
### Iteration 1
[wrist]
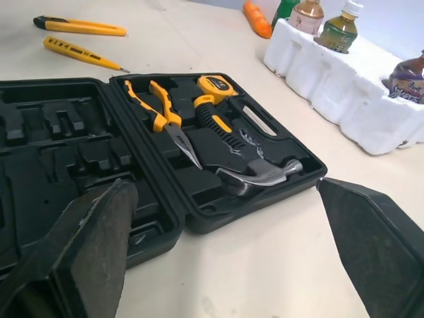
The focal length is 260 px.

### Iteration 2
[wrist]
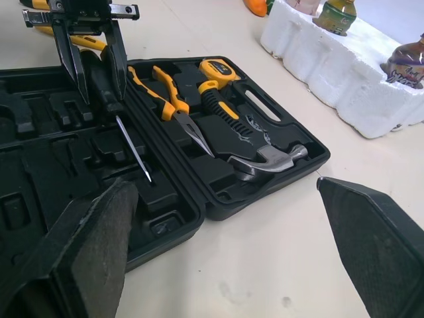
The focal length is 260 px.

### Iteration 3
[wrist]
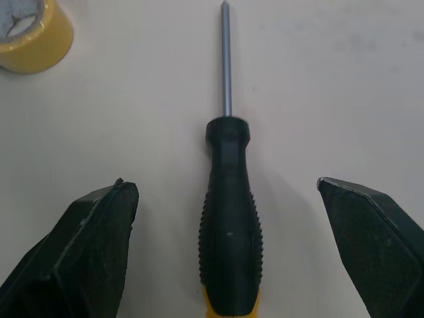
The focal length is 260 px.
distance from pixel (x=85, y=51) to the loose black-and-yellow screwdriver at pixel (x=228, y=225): 11.9 cm
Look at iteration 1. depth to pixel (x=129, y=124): 26.8 cm
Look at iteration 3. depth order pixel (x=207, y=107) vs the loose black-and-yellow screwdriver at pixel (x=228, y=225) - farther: pixel (x=207, y=107)
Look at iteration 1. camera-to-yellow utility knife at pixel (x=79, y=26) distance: 43.8 cm
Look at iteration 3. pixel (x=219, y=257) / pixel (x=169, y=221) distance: 2.9 cm
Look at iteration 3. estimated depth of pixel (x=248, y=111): 12.3 cm
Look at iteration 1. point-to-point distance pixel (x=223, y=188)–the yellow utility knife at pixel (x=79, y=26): 39.5 cm
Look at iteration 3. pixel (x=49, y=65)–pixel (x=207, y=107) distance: 8.8 cm
